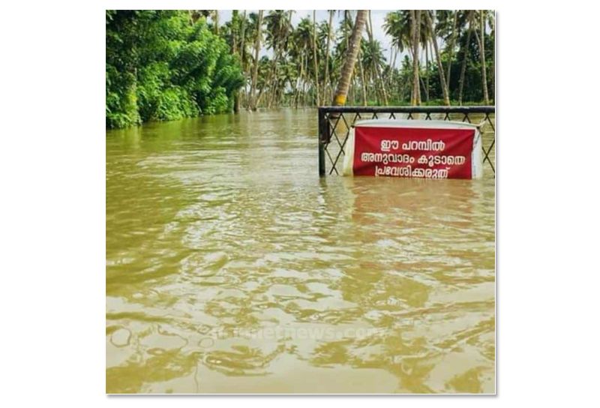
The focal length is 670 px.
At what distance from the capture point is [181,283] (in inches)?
163

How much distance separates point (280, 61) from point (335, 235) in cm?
2592

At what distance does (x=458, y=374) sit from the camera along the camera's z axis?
307 centimetres

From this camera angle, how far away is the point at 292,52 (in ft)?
99.2

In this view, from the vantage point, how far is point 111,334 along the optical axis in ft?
11.3

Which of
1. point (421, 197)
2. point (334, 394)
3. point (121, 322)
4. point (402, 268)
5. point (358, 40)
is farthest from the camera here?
point (358, 40)

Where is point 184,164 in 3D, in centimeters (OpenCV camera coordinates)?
(-178, -61, 1042)

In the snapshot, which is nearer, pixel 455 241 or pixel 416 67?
pixel 455 241

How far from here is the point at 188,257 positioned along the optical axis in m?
4.73

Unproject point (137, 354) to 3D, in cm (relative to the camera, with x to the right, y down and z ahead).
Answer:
(-78, 72, 323)

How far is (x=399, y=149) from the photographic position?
7891mm

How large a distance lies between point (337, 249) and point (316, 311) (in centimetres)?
131

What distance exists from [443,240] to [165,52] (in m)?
13.2

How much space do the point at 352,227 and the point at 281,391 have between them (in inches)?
111

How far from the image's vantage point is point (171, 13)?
13523 millimetres

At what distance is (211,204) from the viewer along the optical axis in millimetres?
6855

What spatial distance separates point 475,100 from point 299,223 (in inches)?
415

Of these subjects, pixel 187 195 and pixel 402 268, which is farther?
pixel 187 195

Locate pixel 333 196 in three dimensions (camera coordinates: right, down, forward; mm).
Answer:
(362, -85, 7309)

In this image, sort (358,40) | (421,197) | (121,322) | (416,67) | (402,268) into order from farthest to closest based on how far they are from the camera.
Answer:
(416,67) → (358,40) → (421,197) → (402,268) → (121,322)

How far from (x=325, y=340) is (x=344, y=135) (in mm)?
9010

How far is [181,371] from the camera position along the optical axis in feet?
10.0

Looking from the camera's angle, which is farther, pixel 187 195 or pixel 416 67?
pixel 416 67
